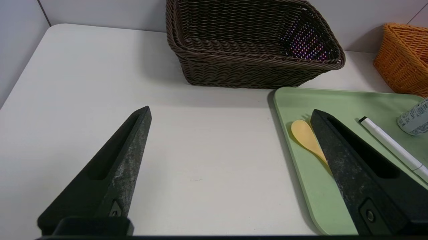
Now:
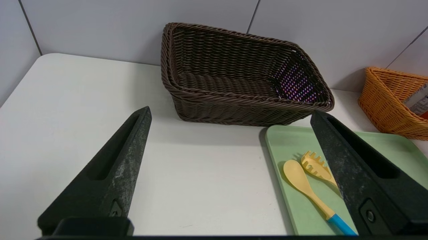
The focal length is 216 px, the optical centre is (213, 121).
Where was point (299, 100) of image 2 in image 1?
[309, 60]
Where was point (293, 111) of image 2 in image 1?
[301, 71]
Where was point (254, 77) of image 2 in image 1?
[263, 40]
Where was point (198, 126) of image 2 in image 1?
[206, 89]
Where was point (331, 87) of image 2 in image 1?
[345, 48]
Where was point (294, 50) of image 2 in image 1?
[304, 8]
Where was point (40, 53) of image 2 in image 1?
[49, 24]
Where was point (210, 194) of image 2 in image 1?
[219, 152]
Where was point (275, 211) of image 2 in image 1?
[282, 167]
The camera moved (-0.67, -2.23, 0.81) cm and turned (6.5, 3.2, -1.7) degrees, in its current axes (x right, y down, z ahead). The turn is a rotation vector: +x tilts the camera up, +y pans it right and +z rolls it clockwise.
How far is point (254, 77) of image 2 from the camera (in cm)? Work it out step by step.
Same point in image 1: (263, 40)
Lens distortion: small
Without the rotation = (263, 40) rotated by (-6.5, -3.2, 1.7) degrees = (251, 69)
Shift in y = 69 - 77 = -8 px, too small to triangulate
Depth by eye ≈ 50.9 cm
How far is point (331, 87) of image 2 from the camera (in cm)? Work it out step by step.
Same point in image 1: (345, 48)
Lens distortion: small
Without the rotation = (345, 48) rotated by (-6.5, -3.2, 1.7) degrees = (327, 80)
Shift in y = 80 - 87 = -7 px, too small to triangulate
Depth by eye ≈ 59.3 cm
